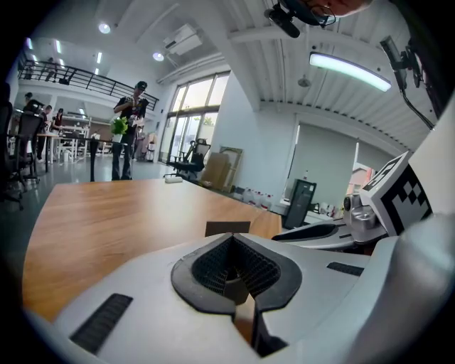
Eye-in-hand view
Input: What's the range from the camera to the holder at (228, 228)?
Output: 0.17m.
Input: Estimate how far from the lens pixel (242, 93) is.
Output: 2.65m.
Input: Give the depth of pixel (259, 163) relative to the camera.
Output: 2.59m.
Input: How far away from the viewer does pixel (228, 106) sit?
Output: 2.83m.
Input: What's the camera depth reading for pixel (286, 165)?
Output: 2.34m.
